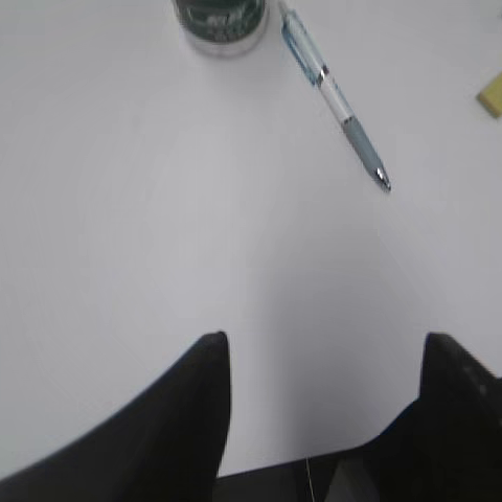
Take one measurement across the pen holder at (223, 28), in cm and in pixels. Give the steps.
True size ≈ 5.3 cm
Opposite edges: (184, 28), (265, 28)
Size in the image = 265 − 184 = 81 px
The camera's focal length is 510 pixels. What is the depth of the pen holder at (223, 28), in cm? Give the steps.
Distance = focal length × true size ÷ size in the image = 510 × 5.3 ÷ 81 = 33.4 cm
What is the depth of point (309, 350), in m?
0.340
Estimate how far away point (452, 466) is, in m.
0.097
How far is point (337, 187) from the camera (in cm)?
35.2
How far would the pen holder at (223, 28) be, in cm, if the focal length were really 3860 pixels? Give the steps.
Distance = focal length × true size ÷ size in the image = 3860 × 5.3 ÷ 81 = 252.6 cm
